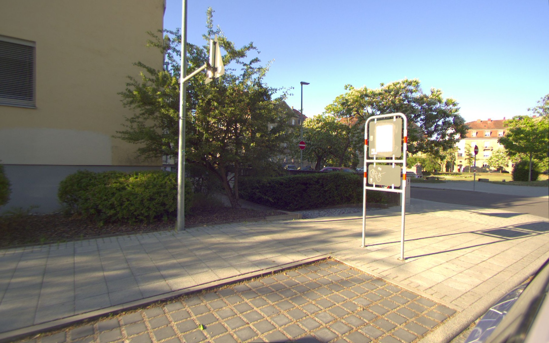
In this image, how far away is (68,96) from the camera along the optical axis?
22.9ft

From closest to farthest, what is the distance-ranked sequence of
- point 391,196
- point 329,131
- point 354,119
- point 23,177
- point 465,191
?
point 23,177, point 391,196, point 465,191, point 354,119, point 329,131

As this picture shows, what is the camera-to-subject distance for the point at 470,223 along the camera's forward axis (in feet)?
24.0

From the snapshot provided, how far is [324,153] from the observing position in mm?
48619

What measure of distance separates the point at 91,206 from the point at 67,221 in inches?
18.7

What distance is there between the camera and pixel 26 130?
21.6 feet

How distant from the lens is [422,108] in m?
26.4

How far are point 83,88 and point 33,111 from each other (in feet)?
3.91

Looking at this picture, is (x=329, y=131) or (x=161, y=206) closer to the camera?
(x=161, y=206)

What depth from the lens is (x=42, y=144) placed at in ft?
22.1

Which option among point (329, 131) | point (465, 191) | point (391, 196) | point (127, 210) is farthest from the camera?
point (329, 131)

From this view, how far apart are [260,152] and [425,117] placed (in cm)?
2774

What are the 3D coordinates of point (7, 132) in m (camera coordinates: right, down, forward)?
(-5.93, -0.77, 6.39)

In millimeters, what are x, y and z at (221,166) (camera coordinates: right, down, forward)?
(-1322, -49, 7614)

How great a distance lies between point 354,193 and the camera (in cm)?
1100

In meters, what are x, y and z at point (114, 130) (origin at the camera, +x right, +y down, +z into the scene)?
(-4.17, -0.97, 7.57)

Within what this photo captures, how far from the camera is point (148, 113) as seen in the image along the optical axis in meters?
6.56

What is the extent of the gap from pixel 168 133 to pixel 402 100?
1045 inches

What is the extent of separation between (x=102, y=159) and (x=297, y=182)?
8573 mm

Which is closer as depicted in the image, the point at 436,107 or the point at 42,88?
the point at 42,88

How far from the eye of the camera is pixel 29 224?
17.6ft

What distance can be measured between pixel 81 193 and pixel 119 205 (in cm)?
95

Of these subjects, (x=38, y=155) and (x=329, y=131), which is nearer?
(x=38, y=155)
